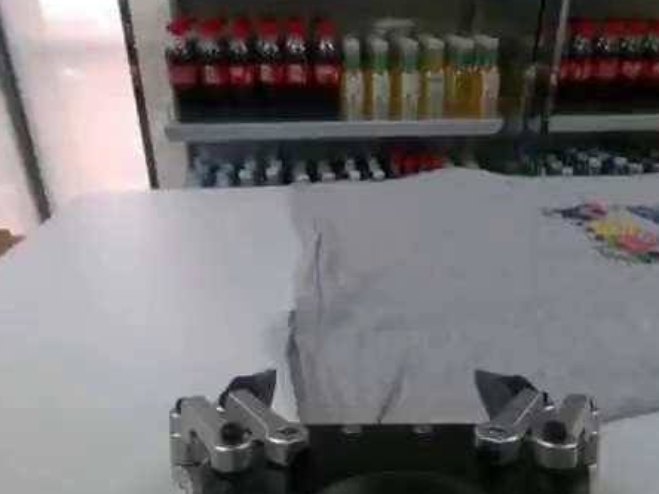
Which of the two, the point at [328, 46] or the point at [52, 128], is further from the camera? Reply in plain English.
The more distant is the point at [52, 128].
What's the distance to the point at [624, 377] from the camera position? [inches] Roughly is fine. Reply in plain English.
About 10 inches.
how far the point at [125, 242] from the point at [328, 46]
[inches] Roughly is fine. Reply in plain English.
38 inches or so.
